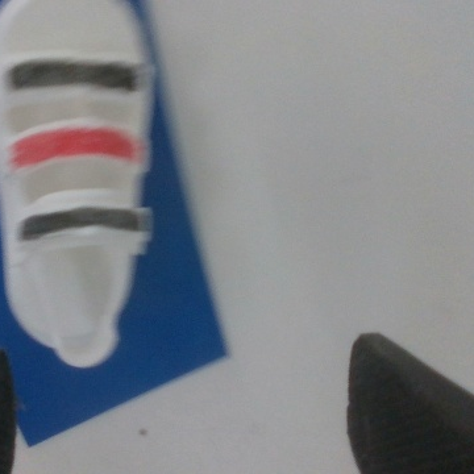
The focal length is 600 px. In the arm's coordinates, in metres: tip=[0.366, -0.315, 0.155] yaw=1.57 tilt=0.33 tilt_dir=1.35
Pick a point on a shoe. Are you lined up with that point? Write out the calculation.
Shoe: pixel (73, 166)
Spot straight below the gripper: (90, 219)
Gap right in the image: about -0.003 m
Gap up in the image: about 0.017 m
Image right, in the arm's axes = (cos(yaw), sin(yaw)) = (cos(1.57), sin(1.57)) = (0.001, 1.000)
Image up, in the arm's axes = (-sin(yaw), cos(yaw)) = (-1.000, 0.001)
Move = gap right * image right + gap up * image up = -0.003 * (0.001, 1.000) + 0.017 * (-1.000, 0.001) = (-0.017, -0.003) m
Target = tip + move = (0.366, -0.315) + (-0.017, -0.003) = (0.349, -0.318) m
Length of the move = sqrt((-0.017)^2 + (-0.003)^2) = 0.017 m
Lined up (within 0.02 m)? 0.017 < 0.02, so yes
